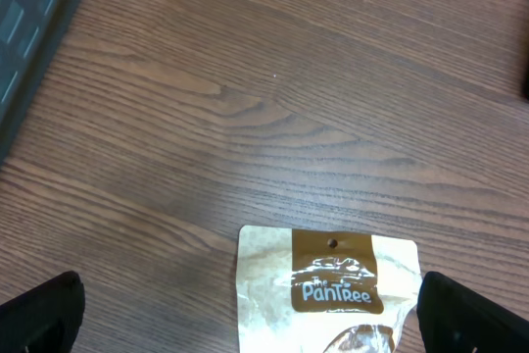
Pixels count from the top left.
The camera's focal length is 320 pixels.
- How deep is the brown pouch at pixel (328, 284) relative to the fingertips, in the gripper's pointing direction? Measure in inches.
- 4.5 inches.
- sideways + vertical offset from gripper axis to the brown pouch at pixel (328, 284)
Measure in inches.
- 2.6 inches right and 4.4 inches down.
